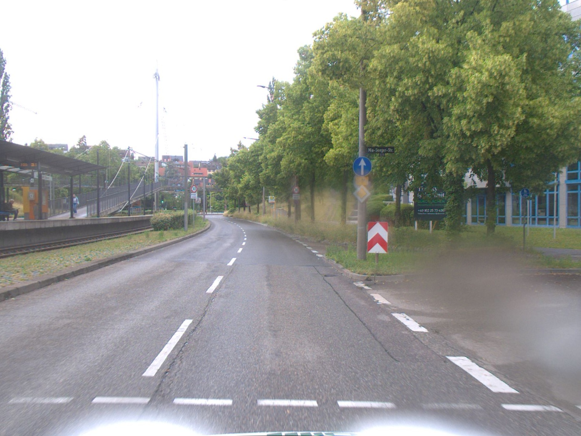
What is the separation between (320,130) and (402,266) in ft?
72.0

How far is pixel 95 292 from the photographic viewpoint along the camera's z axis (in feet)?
37.6

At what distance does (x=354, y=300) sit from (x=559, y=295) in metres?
4.66

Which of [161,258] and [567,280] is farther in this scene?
[161,258]

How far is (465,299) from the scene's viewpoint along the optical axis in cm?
1173

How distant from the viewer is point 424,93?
598 inches

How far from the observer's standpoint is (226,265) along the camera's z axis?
1856 centimetres

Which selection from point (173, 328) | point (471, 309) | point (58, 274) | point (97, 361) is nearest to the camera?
point (97, 361)

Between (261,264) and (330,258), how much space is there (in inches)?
115

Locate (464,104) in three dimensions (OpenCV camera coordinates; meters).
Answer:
(4.30, -2.68, 14.52)

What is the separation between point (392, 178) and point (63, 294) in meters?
22.9

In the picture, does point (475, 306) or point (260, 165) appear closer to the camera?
point (475, 306)

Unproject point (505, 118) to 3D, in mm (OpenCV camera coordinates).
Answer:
(5036, -2210, 13793)

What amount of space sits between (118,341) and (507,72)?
33.8 feet

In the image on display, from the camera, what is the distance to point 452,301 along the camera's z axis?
453 inches

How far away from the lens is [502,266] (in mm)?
16825

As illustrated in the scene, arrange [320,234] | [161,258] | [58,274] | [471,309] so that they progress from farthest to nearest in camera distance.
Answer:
[320,234] > [161,258] > [58,274] > [471,309]

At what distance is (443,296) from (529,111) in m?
6.71

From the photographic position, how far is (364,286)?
45.2ft

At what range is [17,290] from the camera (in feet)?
34.0

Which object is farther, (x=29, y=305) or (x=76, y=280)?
(x=76, y=280)

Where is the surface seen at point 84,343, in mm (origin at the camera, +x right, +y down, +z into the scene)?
(-2449, 1428, 6949)

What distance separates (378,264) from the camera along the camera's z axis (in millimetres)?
17038
